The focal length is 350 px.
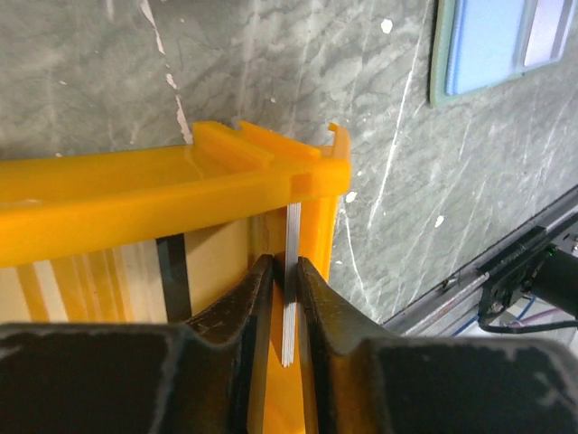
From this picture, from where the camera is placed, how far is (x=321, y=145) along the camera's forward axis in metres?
0.190

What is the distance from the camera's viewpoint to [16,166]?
115mm

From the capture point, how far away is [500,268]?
387mm

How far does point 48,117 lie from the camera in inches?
4.80

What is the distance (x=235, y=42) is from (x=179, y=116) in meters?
0.038

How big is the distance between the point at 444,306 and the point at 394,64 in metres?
0.254

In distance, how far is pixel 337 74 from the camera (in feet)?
0.585

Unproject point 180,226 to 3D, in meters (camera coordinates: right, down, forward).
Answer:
(-0.026, 0.002, 0.084)

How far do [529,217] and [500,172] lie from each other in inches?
4.67

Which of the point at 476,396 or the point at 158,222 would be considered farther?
the point at 158,222

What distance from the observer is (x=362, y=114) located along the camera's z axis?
0.647ft

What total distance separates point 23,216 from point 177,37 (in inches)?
3.77

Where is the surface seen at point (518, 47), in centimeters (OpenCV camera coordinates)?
(15.5, -11.6, 23.5)

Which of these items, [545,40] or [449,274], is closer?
[545,40]

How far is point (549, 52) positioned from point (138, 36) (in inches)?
11.22

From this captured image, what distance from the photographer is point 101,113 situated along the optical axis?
0.130 meters

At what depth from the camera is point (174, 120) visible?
0.145 meters

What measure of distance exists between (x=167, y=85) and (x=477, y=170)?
0.249 metres

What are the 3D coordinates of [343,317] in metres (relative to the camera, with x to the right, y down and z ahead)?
(0.012, 0.022, 0.079)

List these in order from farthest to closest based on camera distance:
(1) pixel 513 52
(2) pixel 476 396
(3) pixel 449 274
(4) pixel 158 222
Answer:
(3) pixel 449 274, (1) pixel 513 52, (4) pixel 158 222, (2) pixel 476 396

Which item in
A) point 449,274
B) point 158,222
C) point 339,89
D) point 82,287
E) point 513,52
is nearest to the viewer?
point 158,222

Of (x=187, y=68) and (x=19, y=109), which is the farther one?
(x=187, y=68)

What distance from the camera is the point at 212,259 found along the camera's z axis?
159 millimetres
